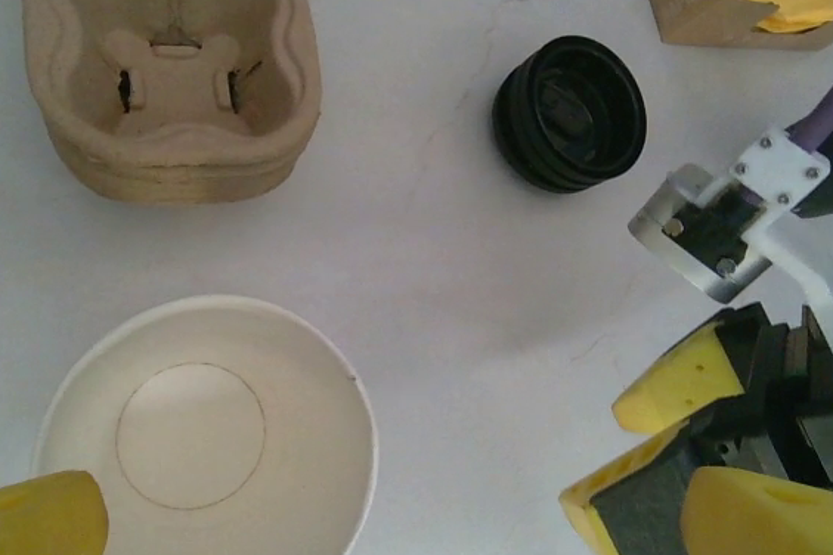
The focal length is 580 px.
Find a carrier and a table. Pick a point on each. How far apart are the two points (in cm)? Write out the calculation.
Carrier: at (169, 64), depth ~ 25.8 cm
Table: at (412, 241), depth ~ 33.7 cm
Difference across the image ~ 13.5 cm
Depth difference = 33.7 - 25.8 = 7.9 cm
Total distance = sqrt(difference across the image**2 + depth difference**2) = sqrt(13.5**2 + 7.9**2) = 15.6 cm
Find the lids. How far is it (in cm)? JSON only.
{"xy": [570, 111], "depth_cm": 35.9}
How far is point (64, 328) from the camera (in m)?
0.262
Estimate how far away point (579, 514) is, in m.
0.193
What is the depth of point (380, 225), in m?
0.332
